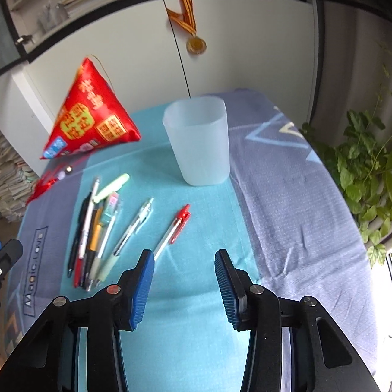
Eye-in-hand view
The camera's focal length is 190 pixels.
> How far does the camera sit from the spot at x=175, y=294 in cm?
16.7 centimeters.
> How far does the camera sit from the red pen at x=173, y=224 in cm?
21.2 centimeters.
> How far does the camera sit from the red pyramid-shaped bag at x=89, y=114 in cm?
26.7 centimeters.
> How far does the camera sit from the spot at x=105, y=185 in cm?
27.7 centimeters.
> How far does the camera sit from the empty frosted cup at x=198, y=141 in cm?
18.2 centimeters.
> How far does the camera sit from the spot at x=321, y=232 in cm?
17.8 centimeters.
